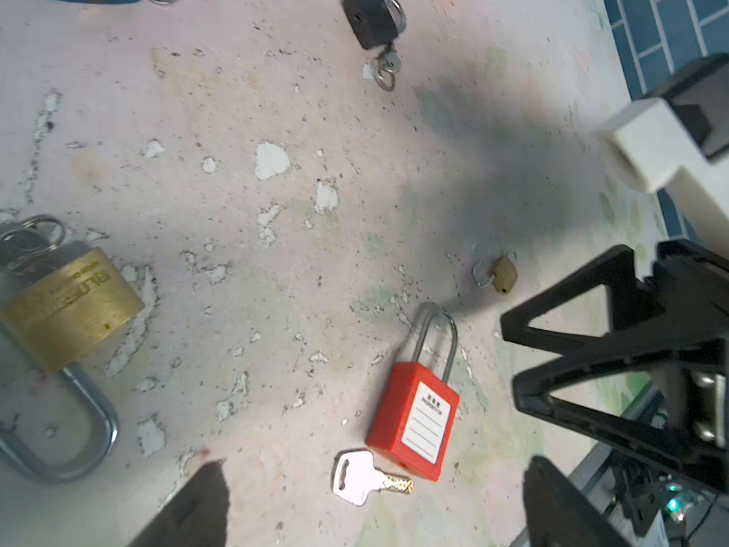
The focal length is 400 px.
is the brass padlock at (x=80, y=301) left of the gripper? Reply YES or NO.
YES

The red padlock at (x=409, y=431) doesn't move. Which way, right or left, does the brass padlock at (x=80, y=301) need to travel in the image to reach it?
right

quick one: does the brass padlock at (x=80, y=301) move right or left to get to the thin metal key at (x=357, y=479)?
right

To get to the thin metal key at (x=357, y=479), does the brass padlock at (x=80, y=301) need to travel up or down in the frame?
down

